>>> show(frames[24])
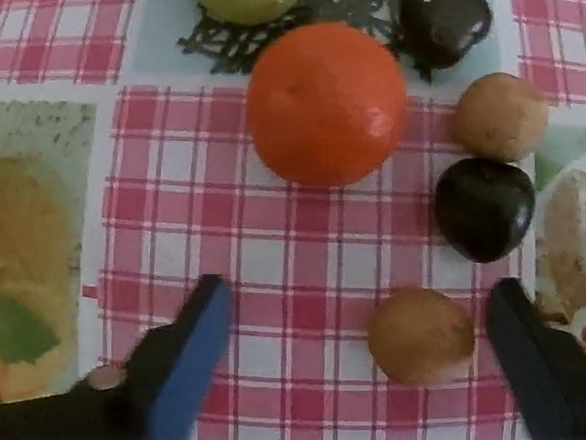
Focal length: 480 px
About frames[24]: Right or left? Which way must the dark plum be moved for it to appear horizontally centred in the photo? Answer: left
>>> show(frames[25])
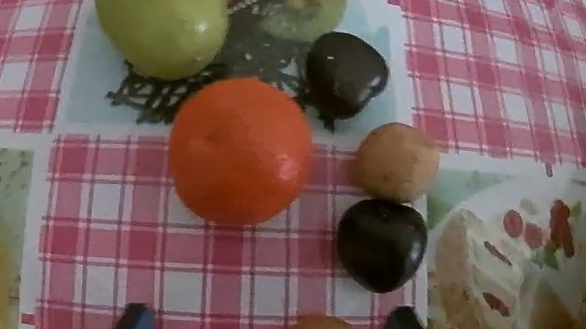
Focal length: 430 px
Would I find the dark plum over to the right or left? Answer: right
